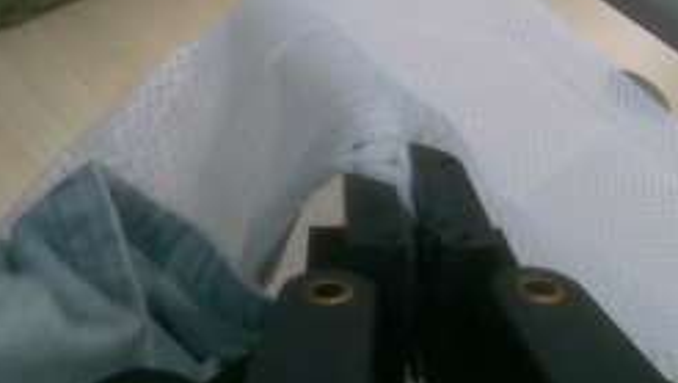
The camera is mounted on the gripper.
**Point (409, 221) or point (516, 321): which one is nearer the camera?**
point (516, 321)

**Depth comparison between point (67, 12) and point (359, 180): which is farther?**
point (67, 12)

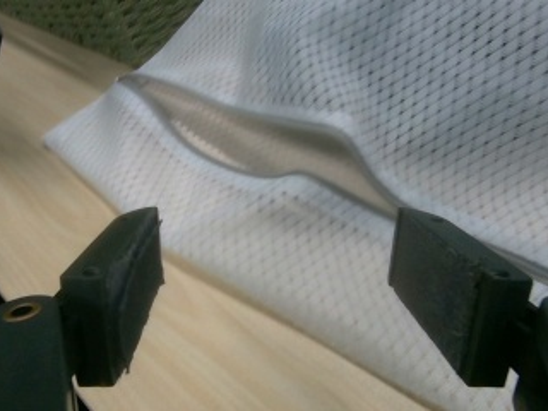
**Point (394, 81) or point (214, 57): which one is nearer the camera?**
point (394, 81)

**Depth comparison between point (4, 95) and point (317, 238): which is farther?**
point (4, 95)

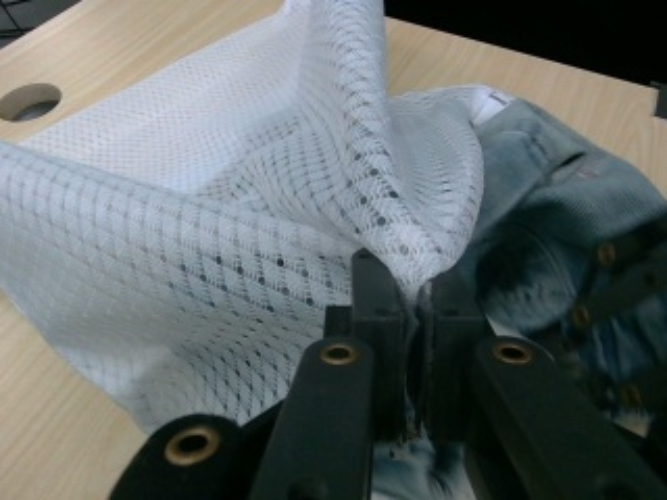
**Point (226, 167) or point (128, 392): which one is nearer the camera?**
point (128, 392)

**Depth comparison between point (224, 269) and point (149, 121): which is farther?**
point (149, 121)

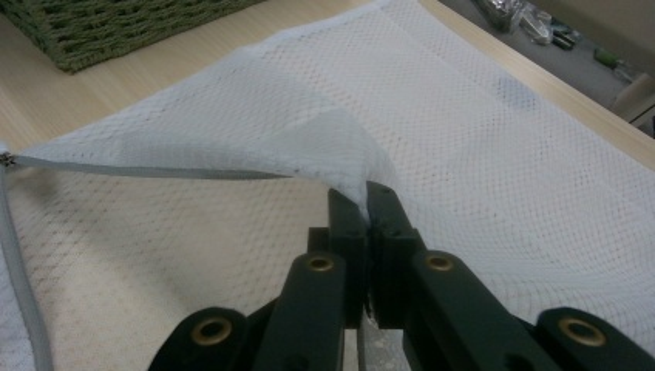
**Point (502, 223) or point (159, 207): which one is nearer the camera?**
point (159, 207)

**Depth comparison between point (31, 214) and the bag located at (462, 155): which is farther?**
the bag located at (462, 155)

